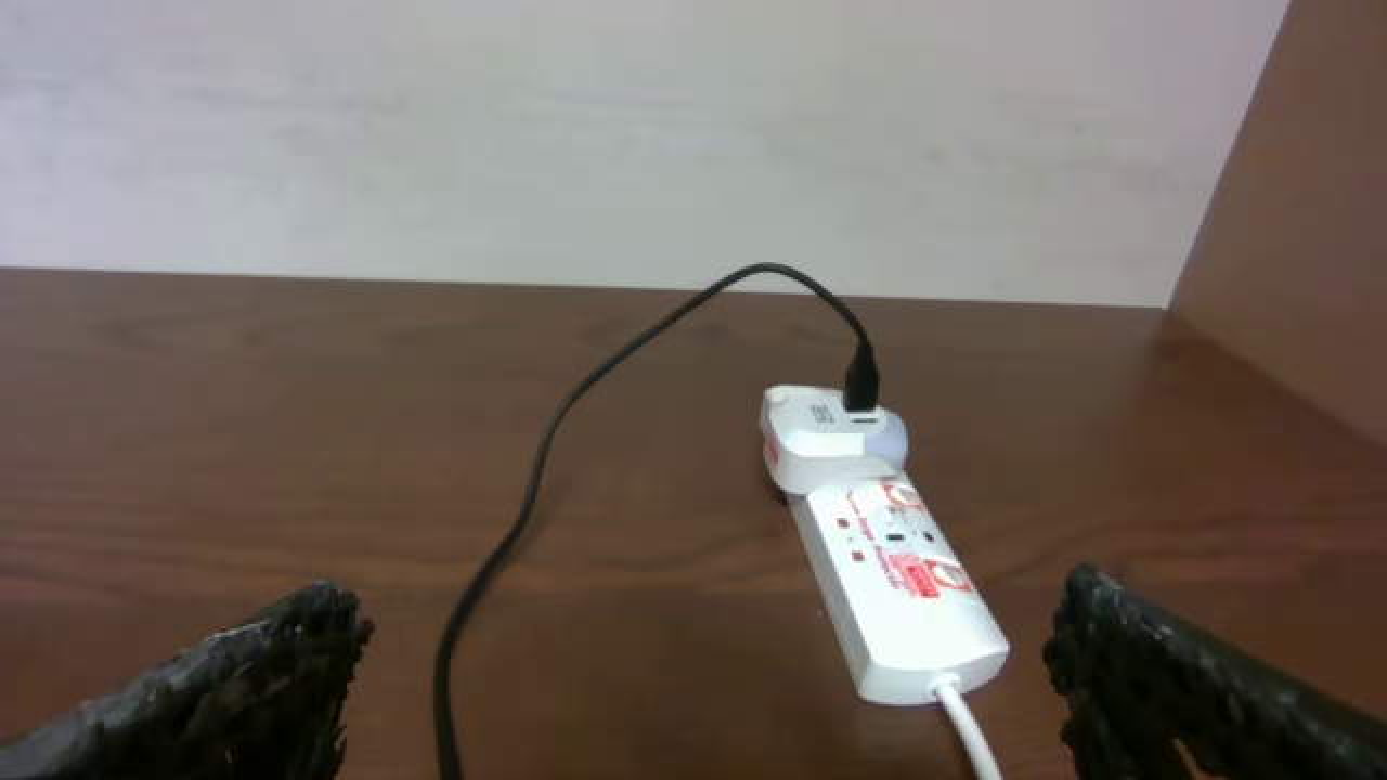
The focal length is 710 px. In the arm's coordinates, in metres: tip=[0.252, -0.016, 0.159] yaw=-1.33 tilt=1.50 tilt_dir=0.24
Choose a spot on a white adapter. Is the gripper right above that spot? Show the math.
White adapter: pixel (922, 640)
Going straight down, the gripper lands: below the image
Error right in the image ≈ 0.100 m
Error up in the image ≈ 0.129 m
Image right, in the arm's axes = (cos(yaw), sin(yaw)) = (cos(-1.33), sin(-1.33)) = (0.238, -0.971)
Image up, in the arm's axes = (-sin(yaw), cos(yaw)) = (0.971, 0.238)
Move = error right * image right + error up * image up = 0.100 * (0.238, -0.971) + 0.129 * (0.971, 0.238) = (0.149, -0.066) m
Goal = tip + move = (0.252, -0.016) + (0.149, -0.066) = (0.401, -0.082) m
Distance to move = sqrt(0.149^2 + (-0.066)^2) = 0.163 m
Lined up (within 0.02 m)? 0.163 >= 0.02, so no
